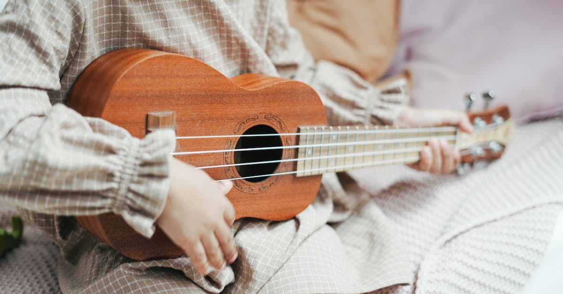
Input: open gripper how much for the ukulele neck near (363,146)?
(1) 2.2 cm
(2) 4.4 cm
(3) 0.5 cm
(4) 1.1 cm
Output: 2
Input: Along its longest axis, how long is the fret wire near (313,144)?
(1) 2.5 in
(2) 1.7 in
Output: 2
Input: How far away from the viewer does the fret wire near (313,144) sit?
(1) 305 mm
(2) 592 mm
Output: 2
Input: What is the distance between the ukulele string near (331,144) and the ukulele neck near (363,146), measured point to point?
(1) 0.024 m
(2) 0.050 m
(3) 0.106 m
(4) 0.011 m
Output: 2
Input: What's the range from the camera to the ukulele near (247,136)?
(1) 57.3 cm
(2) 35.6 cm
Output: 1
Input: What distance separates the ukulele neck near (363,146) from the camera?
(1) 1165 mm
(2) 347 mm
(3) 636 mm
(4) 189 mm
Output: 3
